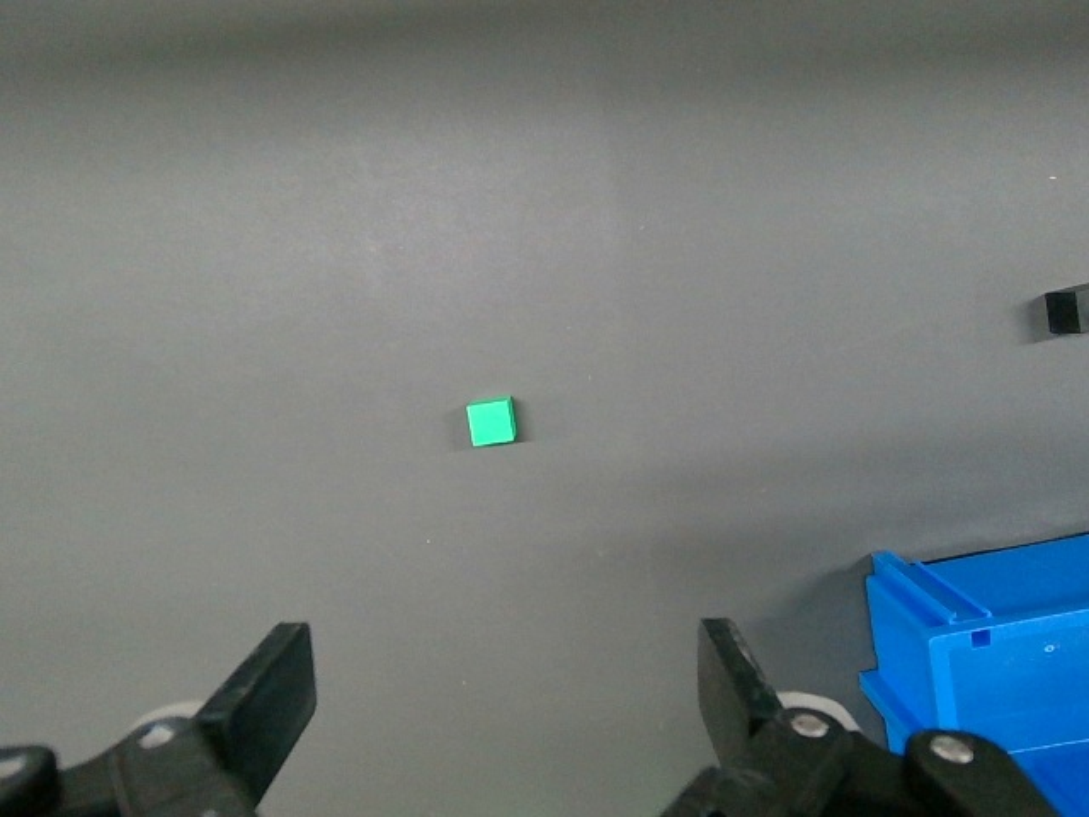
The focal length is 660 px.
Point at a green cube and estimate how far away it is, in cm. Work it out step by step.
Location: (490, 422)
Edges: (469, 426), (517, 418)
Size in the image = √((517 − 469)² + (426 − 418)²) = 49 px
Physical size ≈ 4.3 cm
Distance from the camera = focal length × physical size ÷ size in the image = 660 × 4.3 ÷ 49 = 57.9 cm
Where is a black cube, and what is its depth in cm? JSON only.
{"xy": [1062, 310], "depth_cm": 55.6}
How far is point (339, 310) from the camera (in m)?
0.582
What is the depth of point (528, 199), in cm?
56.4
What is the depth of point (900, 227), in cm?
56.0
